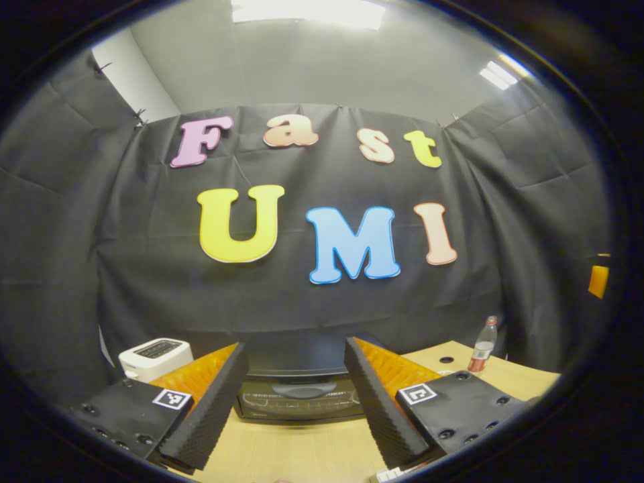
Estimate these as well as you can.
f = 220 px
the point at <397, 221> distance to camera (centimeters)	89.5
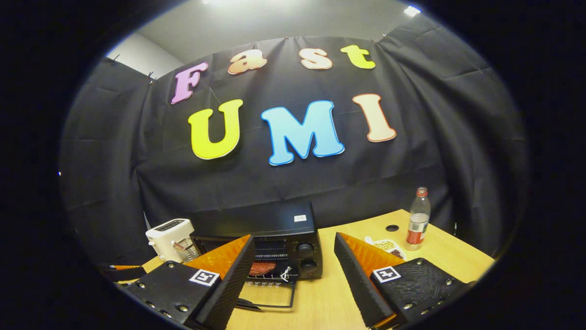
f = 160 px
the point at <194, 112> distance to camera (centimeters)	68.1
